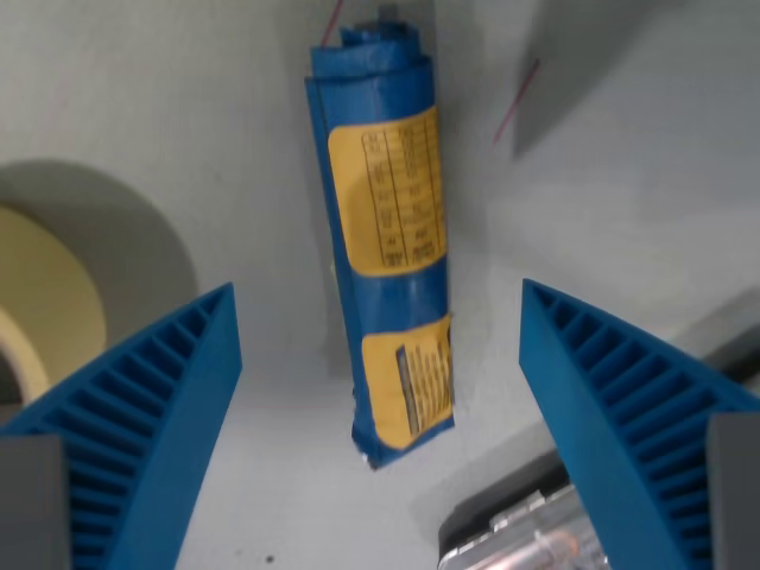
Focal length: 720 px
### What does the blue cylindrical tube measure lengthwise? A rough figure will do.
About 15 cm

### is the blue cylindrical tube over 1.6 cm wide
Yes

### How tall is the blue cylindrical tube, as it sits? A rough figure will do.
About 3 cm

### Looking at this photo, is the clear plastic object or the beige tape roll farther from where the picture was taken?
The clear plastic object

